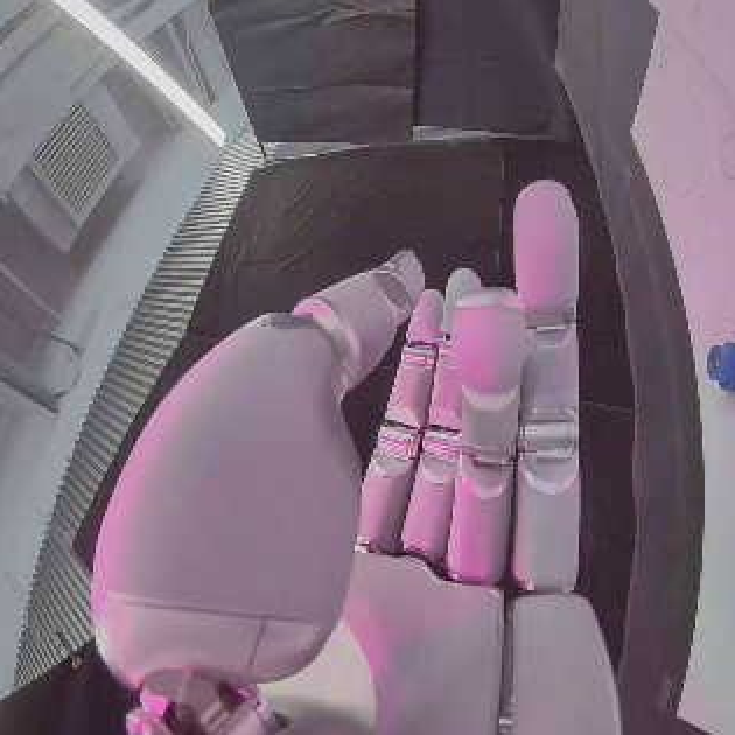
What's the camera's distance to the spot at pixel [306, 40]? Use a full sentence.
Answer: The spot at pixel [306, 40] has a depth from the camera of 0.843 metres.
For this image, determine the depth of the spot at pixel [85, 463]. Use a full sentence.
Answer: The spot at pixel [85, 463] appears at a camera distance of 1.017 metres.
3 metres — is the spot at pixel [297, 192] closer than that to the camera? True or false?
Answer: true
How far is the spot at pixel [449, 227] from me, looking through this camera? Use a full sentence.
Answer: Relative to the camera, the spot at pixel [449, 227] sits at a depth of 0.928 metres.
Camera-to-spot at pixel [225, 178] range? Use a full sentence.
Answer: The distance between the camera and the spot at pixel [225, 178] comes out to 1.522 metres.
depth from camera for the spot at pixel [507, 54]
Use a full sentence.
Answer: The distance between the camera and the spot at pixel [507, 54] comes out to 0.764 metres.
